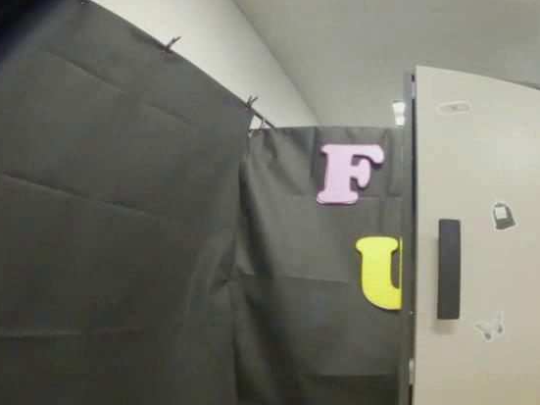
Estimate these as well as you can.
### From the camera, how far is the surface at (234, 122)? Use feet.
Roughly 5.0 feet

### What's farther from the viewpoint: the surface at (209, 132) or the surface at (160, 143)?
The surface at (209, 132)

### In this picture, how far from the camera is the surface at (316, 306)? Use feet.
Roughly 4.1 feet

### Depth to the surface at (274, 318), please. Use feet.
Roughly 4.2 feet

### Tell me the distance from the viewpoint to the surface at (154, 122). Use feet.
Roughly 3.6 feet

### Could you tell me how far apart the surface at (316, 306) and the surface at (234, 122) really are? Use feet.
Roughly 3.4 feet

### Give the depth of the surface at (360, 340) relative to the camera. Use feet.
Roughly 3.7 feet

